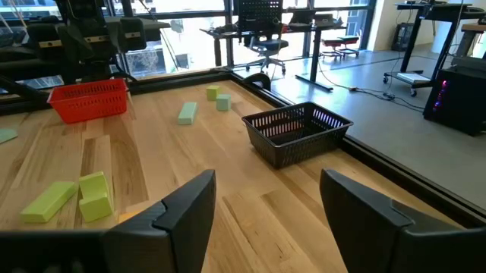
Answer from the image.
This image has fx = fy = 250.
Q: When the gripper slides sideways to push the yellow-green block at <95, 207>, which side of the gripper leads, right or left, from the camera's view?
A: left
Q: Would a sideways shift to the camera's right take the gripper away from or toward the yellow-green block at <95, 207>?
A: away from
